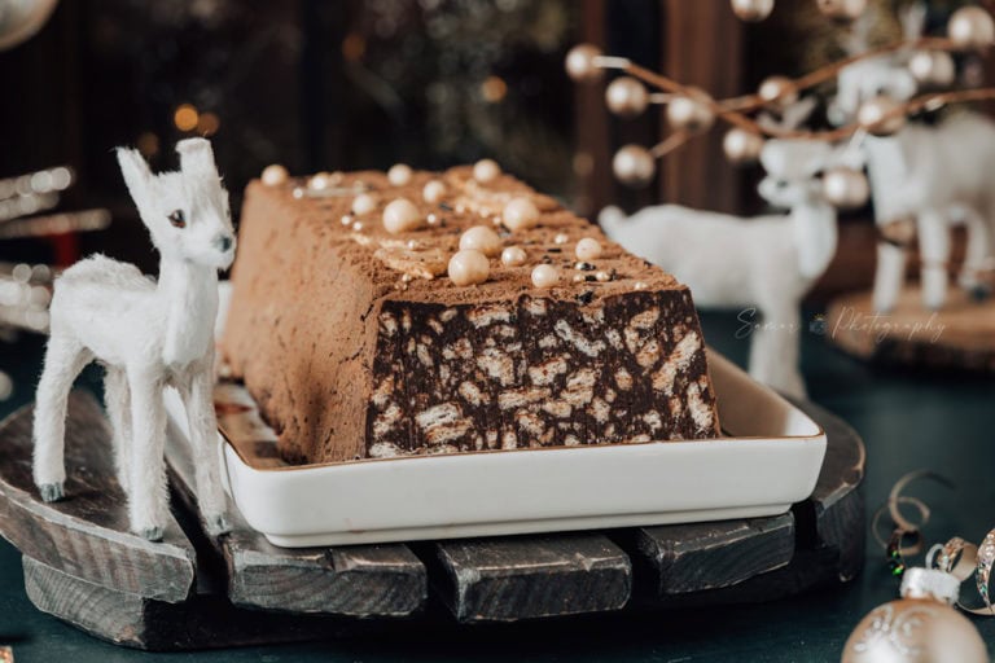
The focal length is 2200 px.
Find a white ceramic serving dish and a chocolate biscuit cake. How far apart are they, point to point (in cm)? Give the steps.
White ceramic serving dish: at (535, 482), depth ~ 65.8 cm
Chocolate biscuit cake: at (451, 321), depth ~ 66.6 cm
Offset across the image ~ 5.4 cm
Depth offset = 66.6 - 65.8 = 0.8 cm
Total distance = sqrt(offset across the image**2 + depth offset**2) = sqrt(5.4**2 + 0.8**2) = 5.5 cm
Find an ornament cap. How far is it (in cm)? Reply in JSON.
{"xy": [930, 585], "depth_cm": 62.1}
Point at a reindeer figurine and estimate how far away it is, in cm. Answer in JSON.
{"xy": [147, 341], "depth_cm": 65.8}
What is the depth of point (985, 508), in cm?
82.3
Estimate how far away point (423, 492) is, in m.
0.652
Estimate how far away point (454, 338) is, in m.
0.667
